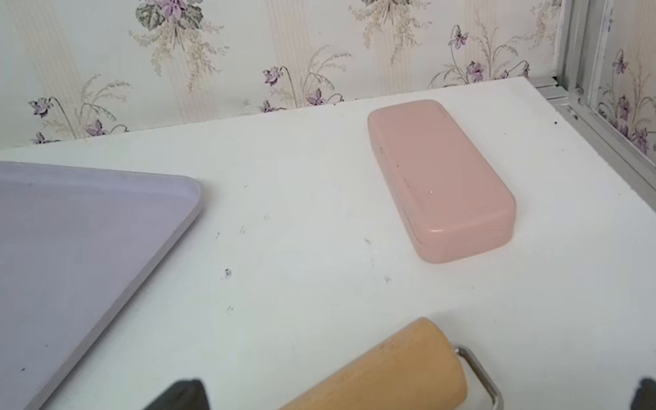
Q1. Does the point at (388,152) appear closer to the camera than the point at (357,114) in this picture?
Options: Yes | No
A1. Yes

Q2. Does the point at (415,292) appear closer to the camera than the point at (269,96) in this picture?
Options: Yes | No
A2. Yes

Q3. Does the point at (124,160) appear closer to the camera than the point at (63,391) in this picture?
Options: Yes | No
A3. No

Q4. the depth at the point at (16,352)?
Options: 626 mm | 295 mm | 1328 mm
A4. 295 mm

